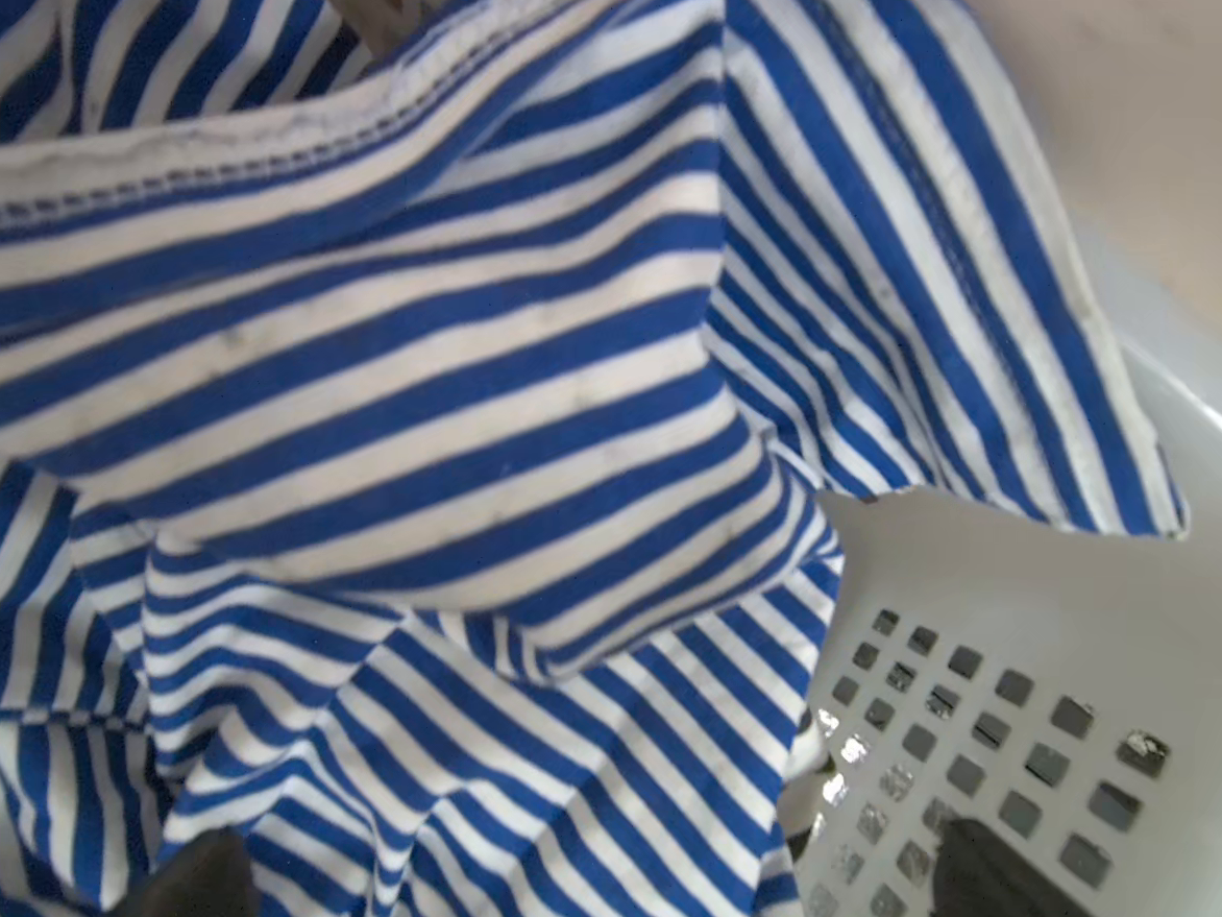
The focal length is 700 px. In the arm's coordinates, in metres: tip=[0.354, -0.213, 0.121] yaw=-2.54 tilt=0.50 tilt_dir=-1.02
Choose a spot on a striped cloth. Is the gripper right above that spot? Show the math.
Striped cloth: pixel (353, 401)
Spot straight below the gripper: (587, 735)
Gap right in the image ≈ -0.031 m
Gap up in the image ≈ 0.058 m
Image right, in the arm's axes = (cos(yaw), sin(yaw)) = (cos(-2.54), sin(-2.54)) = (-0.824, -0.566)
Image up, in the arm's axes = (-sin(yaw), cos(yaw)) = (0.566, -0.824)
Move = gap right × image right + gap up × image up = -0.031 × (-0.824, -0.566) + 0.058 × (0.566, -0.824) = (0.058, -0.030) m
Goal = tip + move = (0.354, -0.213) + (0.058, -0.030) = (0.412, -0.243) m
Distance to move = √(0.058² + (-0.030)²) = 0.065 m
Lined up (within 0.02 m)? 0.065 ≥ 0.02, so no
